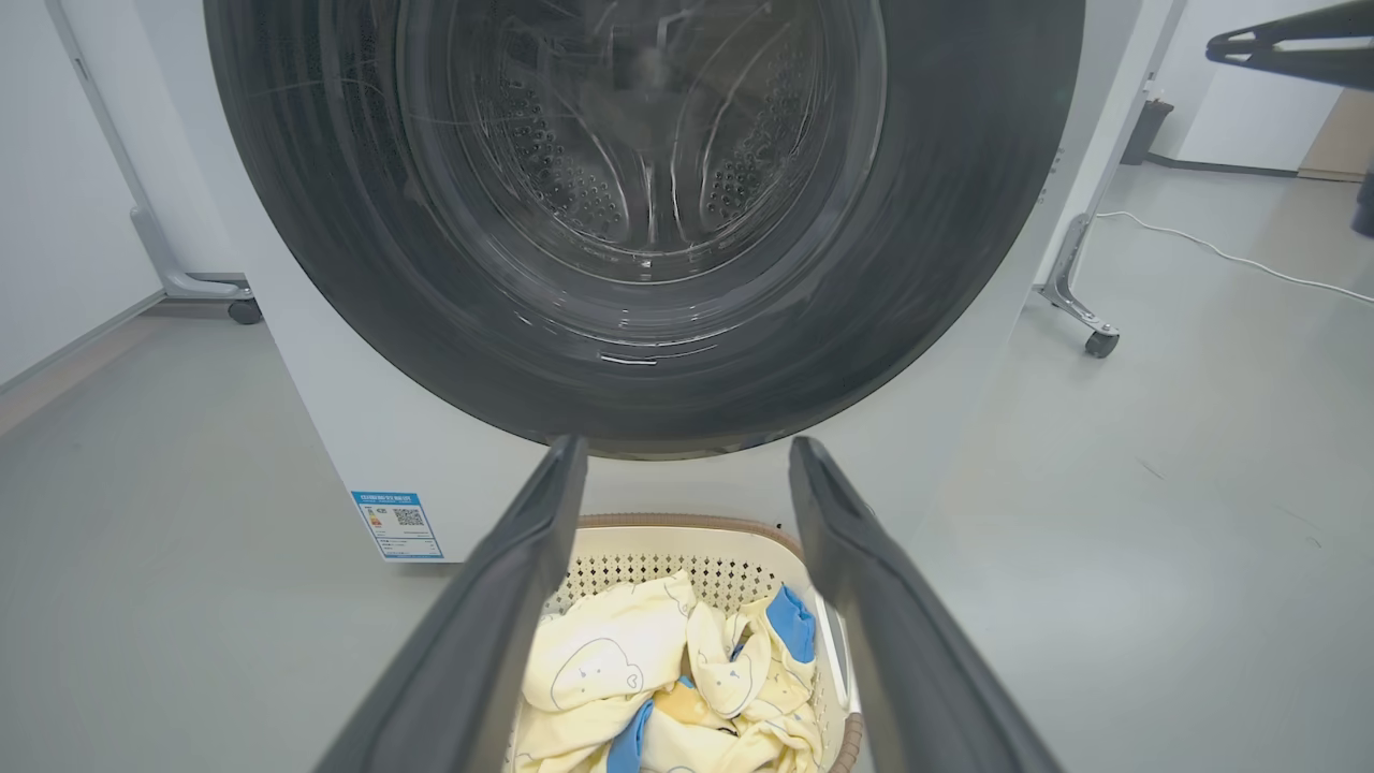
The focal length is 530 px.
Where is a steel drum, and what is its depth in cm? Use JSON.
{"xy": [579, 183], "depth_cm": 39.3}
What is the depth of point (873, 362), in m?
0.373
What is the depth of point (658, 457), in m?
0.441
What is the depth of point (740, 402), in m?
0.398
